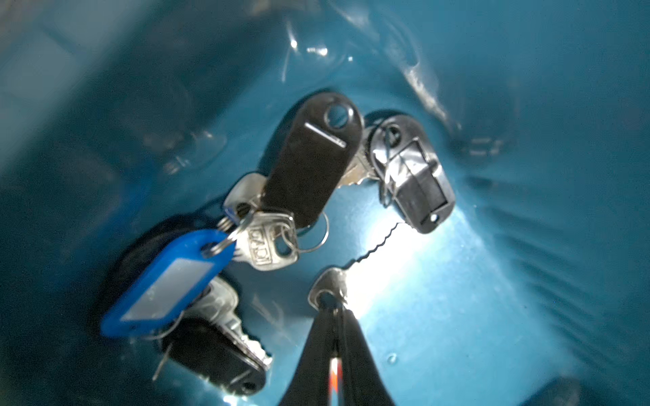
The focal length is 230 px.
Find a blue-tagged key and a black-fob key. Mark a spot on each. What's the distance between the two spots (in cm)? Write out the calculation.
Blue-tagged key: pixel (181, 269), depth ≈ 7.2 cm
Black-fob key: pixel (323, 138), depth ≈ 7.4 cm
Difference across the image ≈ 6.0 cm
Depth difference = 7.4 - 7.2 = 0.2 cm
Straight-line distance = sqrt(difference across the image^2 + depth difference^2) = sqrt(6.0^2 + 0.2^2) = 6.0 cm
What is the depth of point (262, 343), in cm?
9.9
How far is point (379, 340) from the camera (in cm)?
10.5
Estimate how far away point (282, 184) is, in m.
0.077
